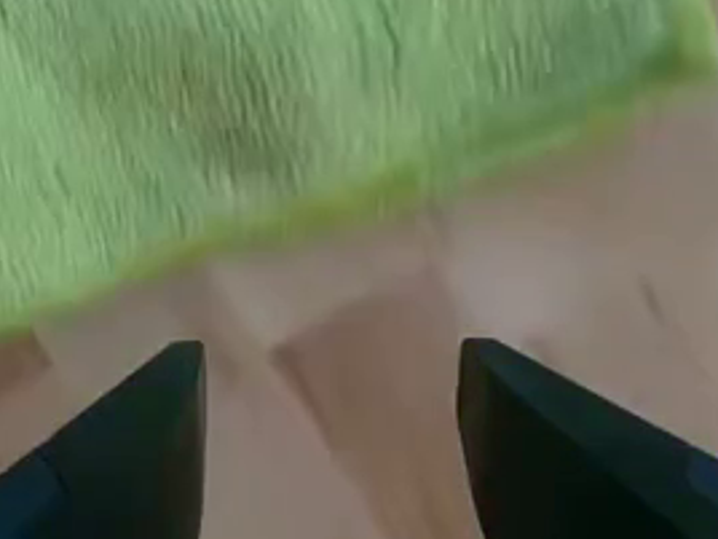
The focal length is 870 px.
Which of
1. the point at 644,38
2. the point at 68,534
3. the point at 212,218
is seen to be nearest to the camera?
the point at 68,534

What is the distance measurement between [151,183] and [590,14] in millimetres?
85

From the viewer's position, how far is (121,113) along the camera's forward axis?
16.3 centimetres

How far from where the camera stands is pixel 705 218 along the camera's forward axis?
155mm

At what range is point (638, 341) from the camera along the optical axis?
164 mm

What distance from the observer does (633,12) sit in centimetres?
14.6

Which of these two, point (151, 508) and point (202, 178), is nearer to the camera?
point (151, 508)

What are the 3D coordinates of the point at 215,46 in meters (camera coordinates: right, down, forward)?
(-0.027, -0.041, 0.157)

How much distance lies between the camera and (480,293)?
0.543 ft

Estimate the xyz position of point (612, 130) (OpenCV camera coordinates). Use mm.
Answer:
(42, -24, 153)

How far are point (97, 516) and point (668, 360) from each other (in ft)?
0.41

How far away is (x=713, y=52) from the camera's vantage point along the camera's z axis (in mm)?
147

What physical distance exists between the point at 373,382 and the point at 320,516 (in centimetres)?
3.4

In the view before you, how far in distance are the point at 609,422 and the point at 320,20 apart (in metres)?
0.10

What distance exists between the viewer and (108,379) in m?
0.18

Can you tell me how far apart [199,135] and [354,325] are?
1.87 inches

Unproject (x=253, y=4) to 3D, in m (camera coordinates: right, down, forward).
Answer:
(-0.019, -0.048, 0.154)

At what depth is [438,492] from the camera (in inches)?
7.06

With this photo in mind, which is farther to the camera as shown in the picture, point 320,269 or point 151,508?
point 320,269

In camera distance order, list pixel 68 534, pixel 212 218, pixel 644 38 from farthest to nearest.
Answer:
pixel 212 218 > pixel 644 38 > pixel 68 534

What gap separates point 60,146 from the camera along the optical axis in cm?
16.7

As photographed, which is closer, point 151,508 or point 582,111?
point 151,508
